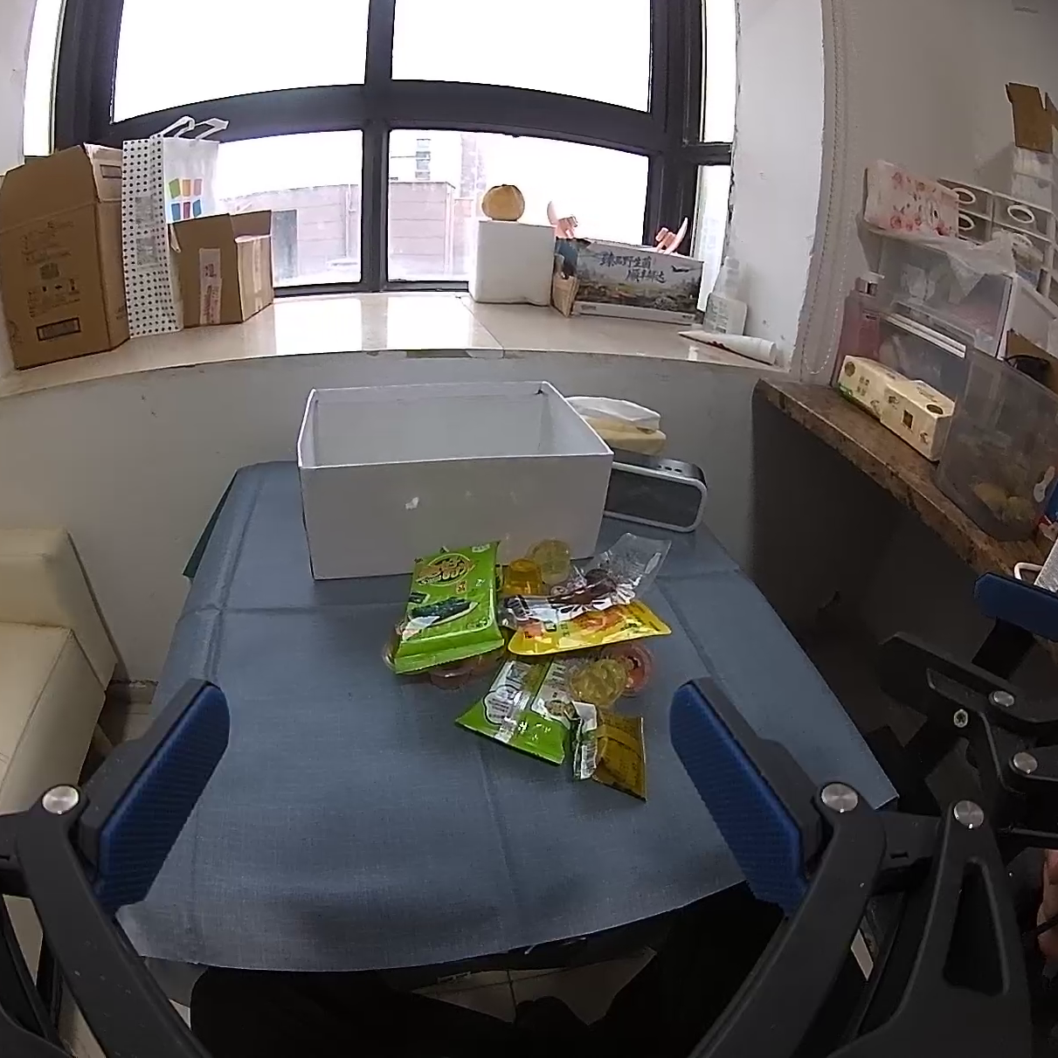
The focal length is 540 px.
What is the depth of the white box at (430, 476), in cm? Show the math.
True size ≈ 27.7 cm
Opposite edges: (301, 486), (611, 463)
Size in the image = √((611 - 301)² + (486 - 463)²) = 311 px
Depth = focal length × true size / size in the image = 540 × 27.7 / 311 = 48.1 cm
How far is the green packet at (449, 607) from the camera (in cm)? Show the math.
True size ≈ 6.9 cm
Opposite edges: (406, 611), (495, 604)
Size in the image = √((495 - 406)² + (611 - 604)²) = 89 px
Depth = focal length × true size / size in the image = 540 × 6.9 / 89 = 41.9 cm
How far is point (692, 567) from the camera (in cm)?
52.8
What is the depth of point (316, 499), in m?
0.448
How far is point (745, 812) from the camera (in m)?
0.073
